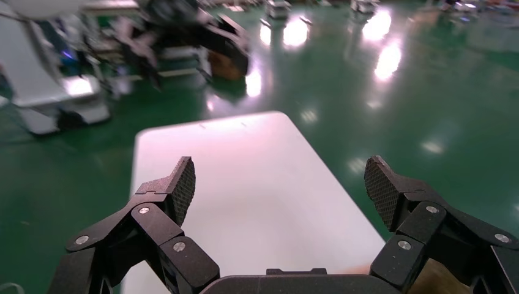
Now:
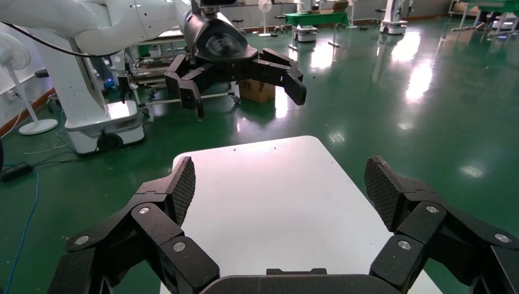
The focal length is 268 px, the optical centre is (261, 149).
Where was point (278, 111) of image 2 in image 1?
[249, 88]
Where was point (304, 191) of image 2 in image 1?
[274, 168]
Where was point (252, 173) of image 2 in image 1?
[221, 150]
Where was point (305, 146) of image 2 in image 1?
[275, 123]
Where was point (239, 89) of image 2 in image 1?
[211, 67]
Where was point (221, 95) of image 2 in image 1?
[191, 72]
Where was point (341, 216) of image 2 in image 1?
[309, 191]
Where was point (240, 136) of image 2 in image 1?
[209, 114]
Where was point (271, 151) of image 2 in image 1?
[241, 129]
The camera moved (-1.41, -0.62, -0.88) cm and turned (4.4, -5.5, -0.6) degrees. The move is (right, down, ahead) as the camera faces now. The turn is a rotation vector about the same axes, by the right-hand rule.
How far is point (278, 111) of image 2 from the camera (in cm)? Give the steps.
Match in image 1: (249, 88)
Lens distortion: small
Without the rotation = (249, 88) rotated by (-4.4, 5.5, 0.6) degrees = (275, 109)
Parallax in x = 275 - 278 = -3 px, too small to triangulate
Estimated depth ~ 235.0 cm
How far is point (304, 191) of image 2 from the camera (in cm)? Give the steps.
Match in image 1: (274, 168)
Lens distortion: small
Without the rotation = (274, 168) rotated by (-4.4, 5.5, 0.6) degrees = (300, 189)
Parallax in x = 300 - 304 = -4 px, too small to triangulate
Estimated depth ~ 74.2 cm
